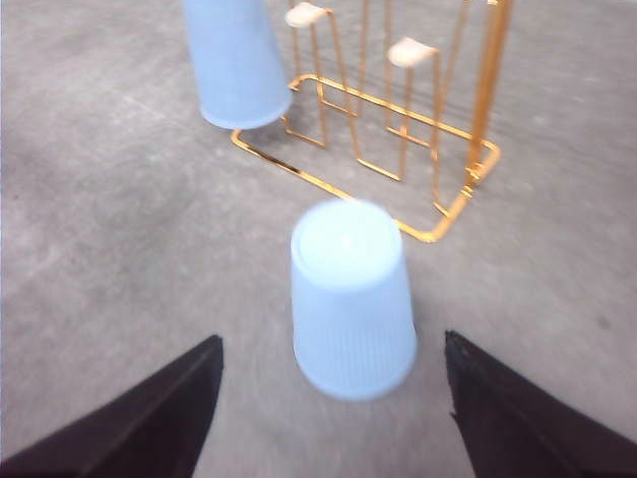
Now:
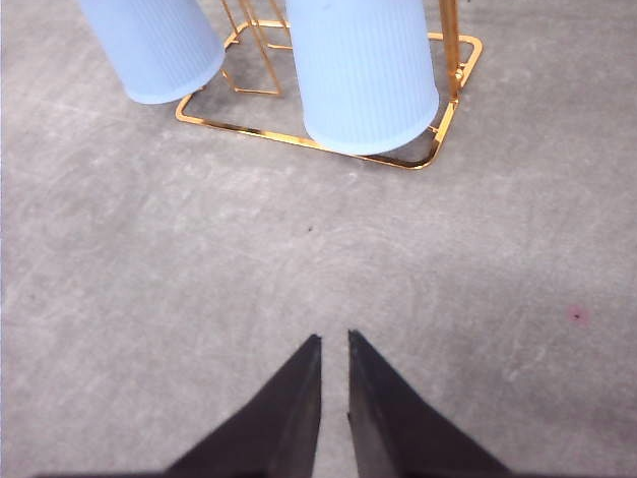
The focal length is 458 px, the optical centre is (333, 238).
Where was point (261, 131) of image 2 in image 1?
[302, 172]
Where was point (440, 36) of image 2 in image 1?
[467, 135]
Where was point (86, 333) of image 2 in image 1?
[116, 304]
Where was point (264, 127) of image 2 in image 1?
[305, 169]
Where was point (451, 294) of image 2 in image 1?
[429, 351]
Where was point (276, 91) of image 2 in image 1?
[322, 142]
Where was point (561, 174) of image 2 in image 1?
[537, 277]
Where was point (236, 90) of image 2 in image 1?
[288, 131]
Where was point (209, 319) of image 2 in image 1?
[225, 320]
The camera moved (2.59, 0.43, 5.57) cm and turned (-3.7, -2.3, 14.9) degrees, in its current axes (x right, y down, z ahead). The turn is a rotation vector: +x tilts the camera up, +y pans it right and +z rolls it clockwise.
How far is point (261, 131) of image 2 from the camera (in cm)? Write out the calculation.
Match in image 1: (302, 172)
Lens distortion: small
Without the rotation = (302, 172) rotated by (3.7, 2.3, -14.9) degrees = (300, 150)
Parallax in x = 300 − 261 = 39 px
Pixels from centre = 300 − 333 = -33 px
Depth = (focal length × move right − pixels from centre × move ahead) / parallax = (458 × 2.59 − (-33) × 5.57) / 39 = (1186.22 − (-183.81)) / 39 = 1370.03 / 39 = 35.1 cm
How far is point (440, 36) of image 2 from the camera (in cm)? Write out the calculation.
Match in image 1: (467, 135)
Lens distortion: small
Without the rotation = (467, 135) rotated by (3.7, 2.3, -14.9) degrees = (454, 68)
Parallax in y = 68 − 36 = 32 px
Pixels from centre = 68 − 238 = -170 px
Depth = (focal length × move down − pixels from centre × move ahead) / parallax = (458 × 0.43 − (-170) × 5.57) / 32 = (196.94 − (-946.9)) / 32 = 1143.84 / 32 = 35.7 cm
